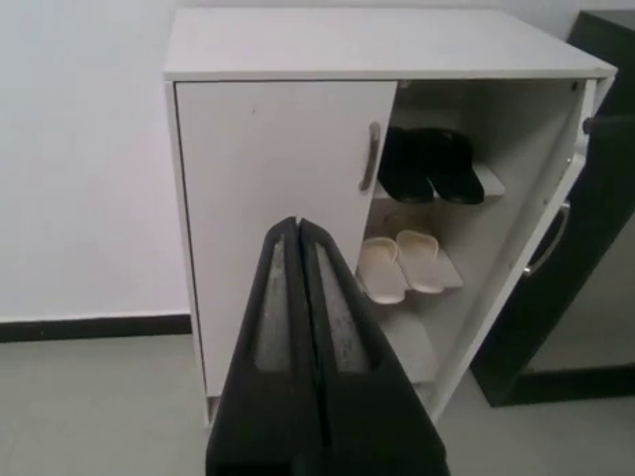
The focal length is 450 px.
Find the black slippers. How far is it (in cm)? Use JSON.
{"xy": [436, 163], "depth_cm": 77.6}
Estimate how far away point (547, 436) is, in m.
1.071
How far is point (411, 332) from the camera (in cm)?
108.5
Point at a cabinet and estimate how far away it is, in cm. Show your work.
Position in the image: (374, 40)
Opposite edges: (180, 209), (553, 216)
Size in the image = √((553 - 180)² + (216 - 209)²) = 373 px
Actual size ≈ 51.4 cm
Depth = focal length · actual size / size in the image = 450 · 51.4 / 373 = 62.0 cm
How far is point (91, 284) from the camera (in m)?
1.084
